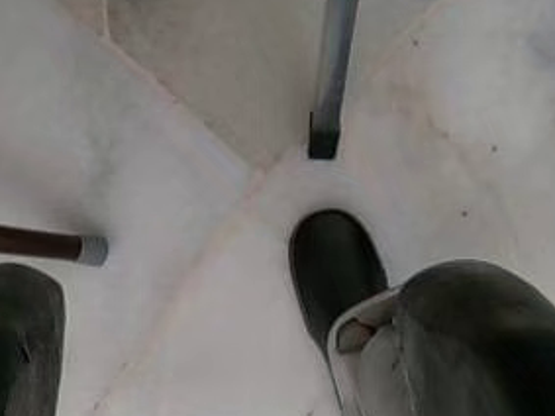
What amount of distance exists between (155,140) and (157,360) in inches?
7.13

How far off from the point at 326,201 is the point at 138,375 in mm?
211

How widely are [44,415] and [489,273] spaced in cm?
6.0

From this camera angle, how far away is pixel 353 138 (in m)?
0.65

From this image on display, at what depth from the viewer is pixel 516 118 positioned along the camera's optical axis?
657 mm

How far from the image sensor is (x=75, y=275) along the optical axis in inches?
25.37

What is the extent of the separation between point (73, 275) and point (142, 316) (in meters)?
0.07

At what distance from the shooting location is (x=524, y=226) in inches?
25.91

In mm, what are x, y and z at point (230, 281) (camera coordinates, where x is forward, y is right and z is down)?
(647, -39, 61)

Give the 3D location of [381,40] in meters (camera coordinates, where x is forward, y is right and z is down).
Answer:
(0.651, 0.081, -0.133)

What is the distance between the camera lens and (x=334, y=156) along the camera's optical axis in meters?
0.65

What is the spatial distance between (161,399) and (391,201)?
24.8 cm

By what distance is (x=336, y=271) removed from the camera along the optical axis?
2.035 feet

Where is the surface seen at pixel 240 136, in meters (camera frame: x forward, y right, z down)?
(0.647, -0.031, -0.057)

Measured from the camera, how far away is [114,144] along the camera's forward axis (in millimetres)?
644

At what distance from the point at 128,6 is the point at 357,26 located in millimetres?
186

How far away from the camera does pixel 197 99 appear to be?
2.115ft

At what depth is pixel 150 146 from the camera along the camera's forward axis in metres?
0.65
